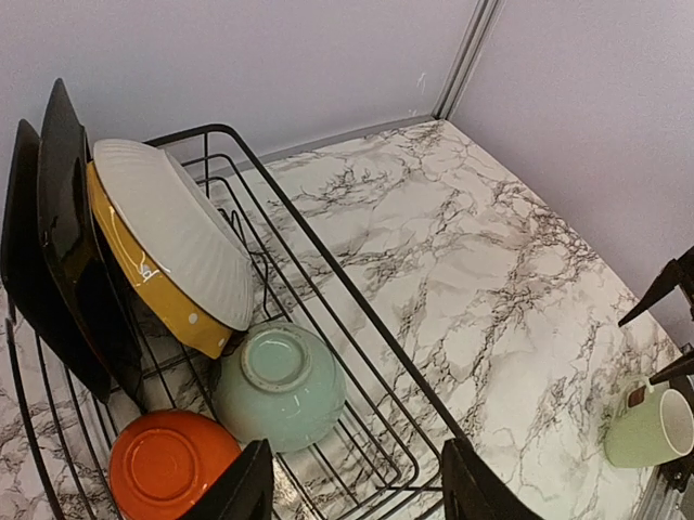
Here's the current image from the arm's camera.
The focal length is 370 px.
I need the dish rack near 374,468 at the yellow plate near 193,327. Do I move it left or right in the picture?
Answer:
left
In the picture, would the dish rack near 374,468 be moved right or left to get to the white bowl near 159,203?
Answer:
left
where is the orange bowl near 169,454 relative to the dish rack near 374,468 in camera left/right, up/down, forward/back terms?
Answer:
14.5 centimeters to the left, then 5.3 centimeters up, then 8.9 centimeters back
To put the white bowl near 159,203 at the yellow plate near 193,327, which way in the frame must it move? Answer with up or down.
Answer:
down
